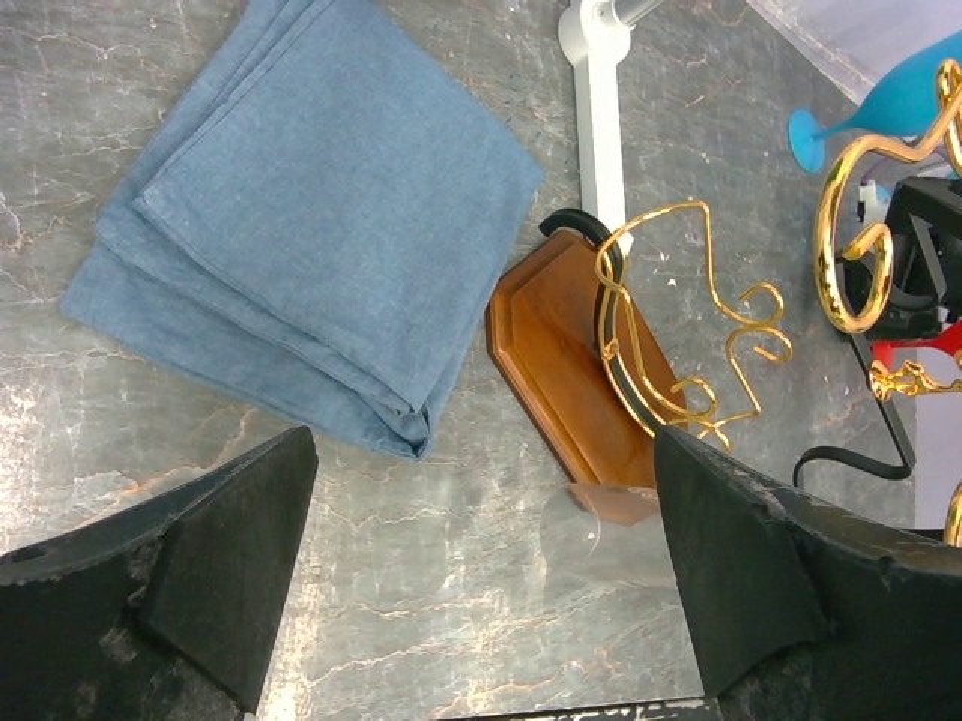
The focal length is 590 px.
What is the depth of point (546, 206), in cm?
44.8
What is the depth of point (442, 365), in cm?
35.6
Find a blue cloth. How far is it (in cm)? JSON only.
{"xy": [305, 241], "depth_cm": 32.7}
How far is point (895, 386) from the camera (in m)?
0.28
